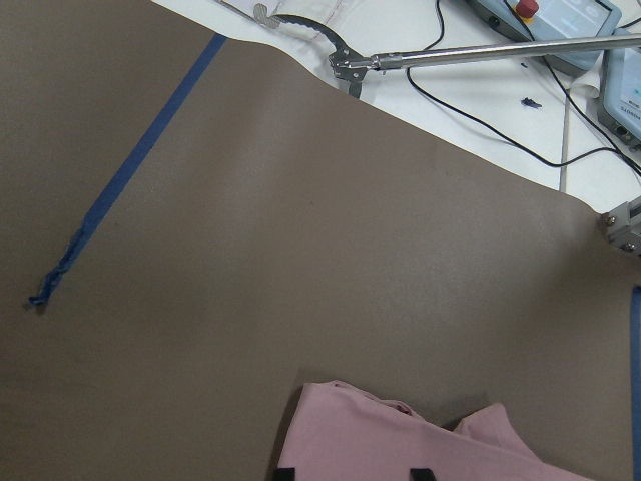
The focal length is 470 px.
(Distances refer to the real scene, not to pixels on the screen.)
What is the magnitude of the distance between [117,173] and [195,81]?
0.100 m

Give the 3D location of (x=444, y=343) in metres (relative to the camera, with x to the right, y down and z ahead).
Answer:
(0.084, 0.068, 0.319)

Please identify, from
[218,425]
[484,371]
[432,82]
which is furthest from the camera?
[432,82]

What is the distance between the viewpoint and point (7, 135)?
0.962ft

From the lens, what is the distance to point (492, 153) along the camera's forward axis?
56.7 cm

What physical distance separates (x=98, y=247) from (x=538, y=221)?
1.105 feet

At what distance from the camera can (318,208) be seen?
0.337 metres

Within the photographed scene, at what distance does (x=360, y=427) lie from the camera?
0.903 feet

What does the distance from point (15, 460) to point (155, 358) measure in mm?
78

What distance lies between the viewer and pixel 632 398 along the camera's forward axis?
0.344 m

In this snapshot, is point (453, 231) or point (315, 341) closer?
point (315, 341)

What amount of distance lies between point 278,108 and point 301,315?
0.548 feet

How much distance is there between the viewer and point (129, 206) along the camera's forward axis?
11.66 inches

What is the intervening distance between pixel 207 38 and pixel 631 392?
0.426 m

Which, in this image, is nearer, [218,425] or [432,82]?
[218,425]

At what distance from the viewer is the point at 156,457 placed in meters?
0.242

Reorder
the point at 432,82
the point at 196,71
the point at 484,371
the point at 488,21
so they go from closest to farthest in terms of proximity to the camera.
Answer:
the point at 484,371 → the point at 196,71 → the point at 432,82 → the point at 488,21

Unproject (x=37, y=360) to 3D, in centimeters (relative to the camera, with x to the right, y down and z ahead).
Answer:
(-15.0, 6.2, 24.5)

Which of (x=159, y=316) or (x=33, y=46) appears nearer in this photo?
(x=159, y=316)

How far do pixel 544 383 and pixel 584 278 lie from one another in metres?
0.105

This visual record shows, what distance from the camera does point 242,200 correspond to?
32.2cm

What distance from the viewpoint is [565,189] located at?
0.574 m

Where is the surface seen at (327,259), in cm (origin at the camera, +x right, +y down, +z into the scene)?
(0.4, 1.1, 32.1)
